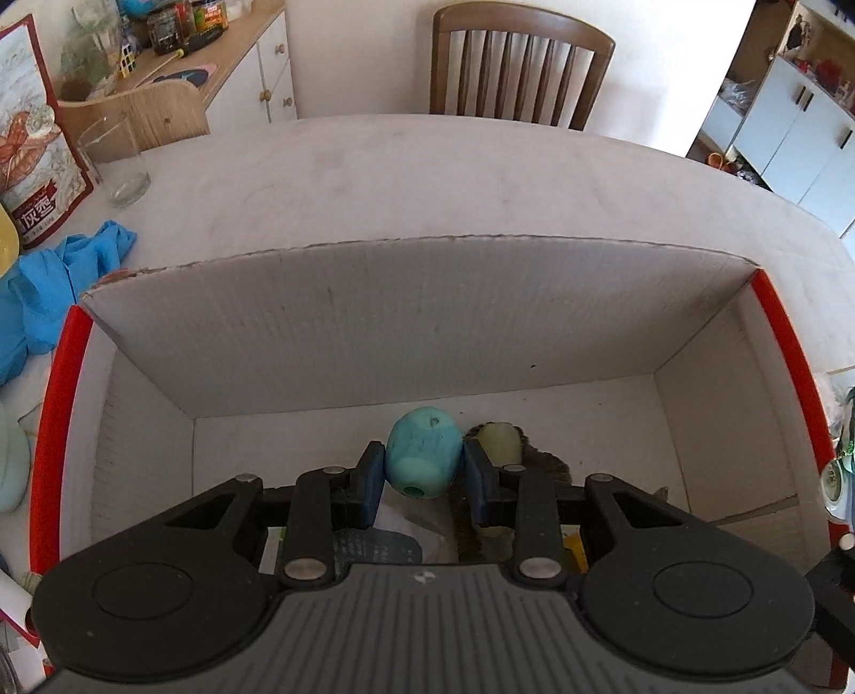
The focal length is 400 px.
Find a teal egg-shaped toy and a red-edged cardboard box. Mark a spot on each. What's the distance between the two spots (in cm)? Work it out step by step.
Teal egg-shaped toy: pixel (422, 458), depth ≈ 13.3 cm
Red-edged cardboard box: pixel (373, 320), depth ≈ 14.0 cm
Gap across the image ≈ 5.1 cm
Depth gap = 14.0 - 13.3 = 0.7 cm
Distance = √(gap across the image² + depth gap²) = √(5.1² + 0.7²) = 5.1 cm
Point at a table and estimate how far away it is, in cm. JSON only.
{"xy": [427, 181], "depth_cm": 29.0}
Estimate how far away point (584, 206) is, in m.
0.29
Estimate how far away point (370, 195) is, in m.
0.28
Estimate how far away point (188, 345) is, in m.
0.13
